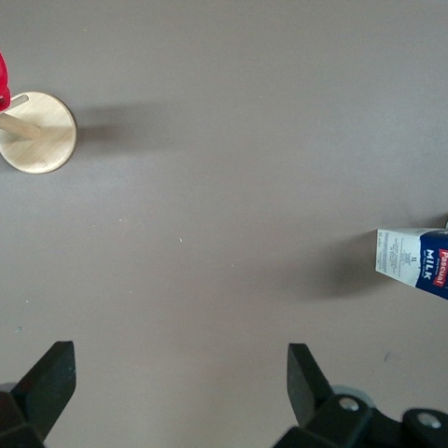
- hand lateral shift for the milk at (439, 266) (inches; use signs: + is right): +12
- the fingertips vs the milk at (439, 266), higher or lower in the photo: lower
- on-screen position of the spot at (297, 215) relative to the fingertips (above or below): above
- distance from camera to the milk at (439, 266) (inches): 18
